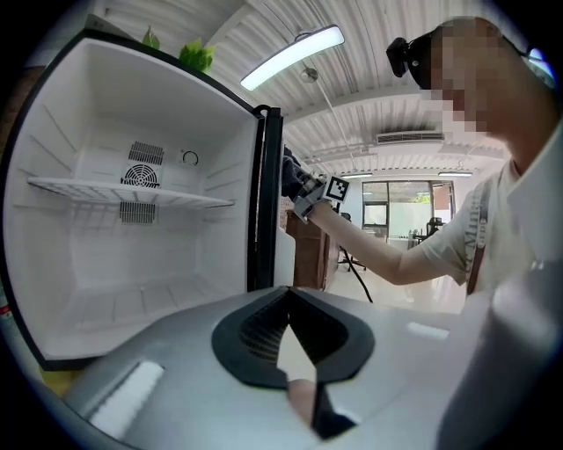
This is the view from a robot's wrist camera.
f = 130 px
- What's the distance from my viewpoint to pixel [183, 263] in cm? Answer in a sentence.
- It's roughly 31.6 centimetres from the lens.
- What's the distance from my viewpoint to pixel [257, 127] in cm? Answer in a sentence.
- It's roughly 25.5 centimetres from the lens.
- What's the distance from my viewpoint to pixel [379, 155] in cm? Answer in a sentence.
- It's roughly 258.0 centimetres from the lens.
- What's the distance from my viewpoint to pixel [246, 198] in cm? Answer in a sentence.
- It's roughly 25.9 centimetres from the lens.
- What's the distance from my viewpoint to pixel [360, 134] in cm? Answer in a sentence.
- It's roughly 238.1 centimetres from the lens.
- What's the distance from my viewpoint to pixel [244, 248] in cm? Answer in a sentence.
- It's roughly 26.1 centimetres from the lens.
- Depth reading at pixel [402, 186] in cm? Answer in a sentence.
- Pixel [402, 186] sits about 335.0 centimetres away.
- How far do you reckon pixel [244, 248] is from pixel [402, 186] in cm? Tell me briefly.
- Straight line: 507.8 centimetres.
